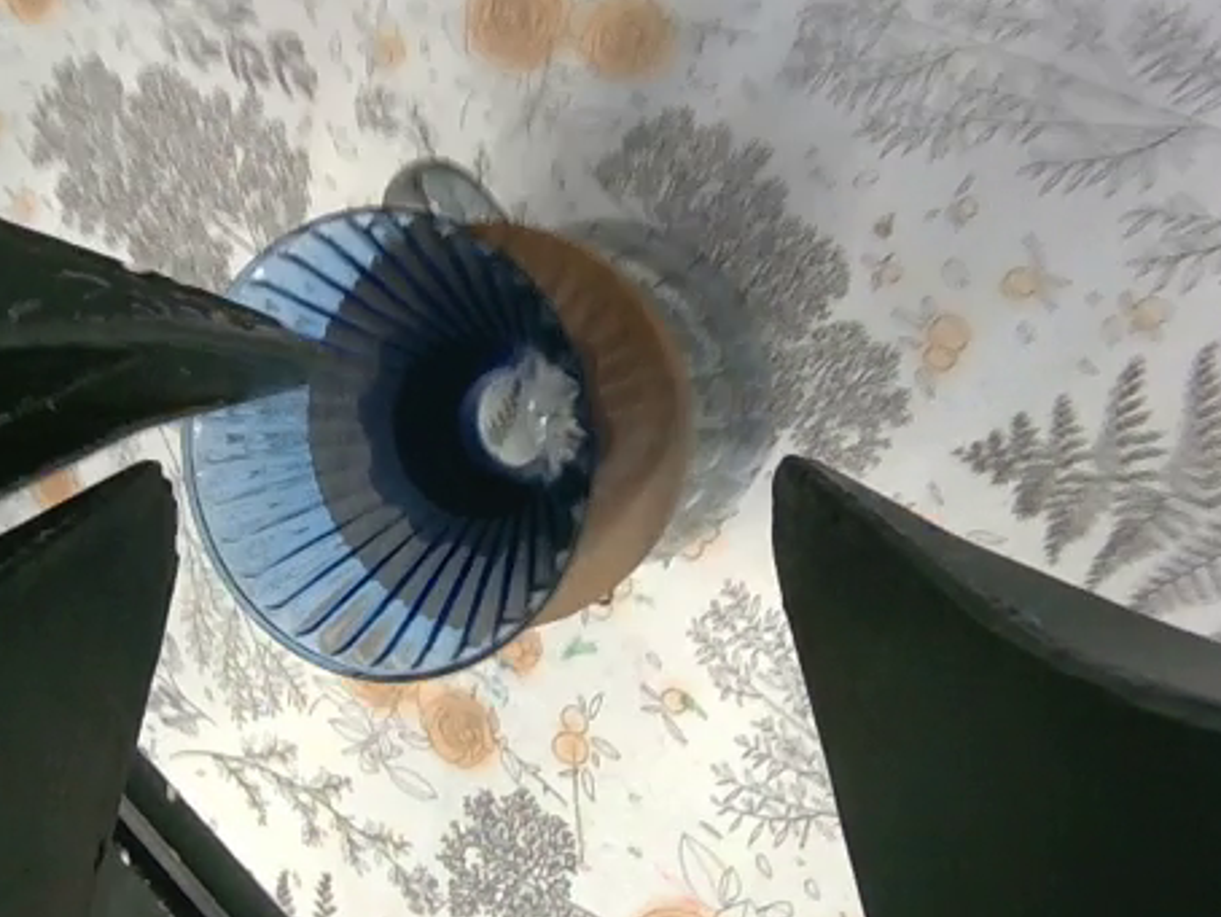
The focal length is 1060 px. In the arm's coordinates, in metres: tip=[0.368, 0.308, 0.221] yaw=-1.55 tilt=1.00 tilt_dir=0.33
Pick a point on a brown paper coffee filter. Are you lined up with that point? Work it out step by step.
Brown paper coffee filter: at (641, 396)
Spot straight below the gripper: (658, 461)
Error right in the picture ≈ -0.004 m
Error up in the picture ≈ 0.015 m
Picture right, in the arm's axes = (cos(yaw), sin(yaw)) = (cos(-1.55), sin(-1.55)) = (0.021, -1.000)
Picture up, in the arm's axes = (-sin(yaw), cos(yaw)) = (1.000, 0.021)
Move = error right × picture right + error up × picture up = -0.004 × (0.021, -1.000) + 0.015 × (1.000, 0.021) = (0.015, 0.004) m
Goal = tip + move = (0.368, 0.308) + (0.015, 0.004) = (0.383, 0.312) m
Length of the move = √(0.015² + 0.004²) = 0.016 m
Lined up (within 0.02 m)? 0.016 < 0.02, so yes
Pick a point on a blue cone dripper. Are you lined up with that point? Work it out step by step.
Blue cone dripper: at (391, 509)
Spot straight below the gripper: (658, 461)
Error right in the picture ≈ -0.065 m
Error up in the picture ≈ -0.012 m
Picture right, in the arm's axes = (cos(yaw), sin(yaw)) = (cos(-1.55), sin(-1.55)) = (0.021, -1.000)
Picture up, in the arm's axes = (-sin(yaw), cos(yaw)) = (1.000, 0.021)
Move = error right × picture right + error up × picture up = -0.065 × (0.021, -1.000) + (-0.012) × (1.000, 0.021) = (-0.013, 0.065) m
Goal = tip + move = (0.368, 0.308) + (-0.013, 0.065) = (0.355, 0.373) m
Length of the move = √((-0.013)² + 0.065²) = 0.066 m
Lined up (within 0.02 m)? 0.066 ≥ 0.02, so no
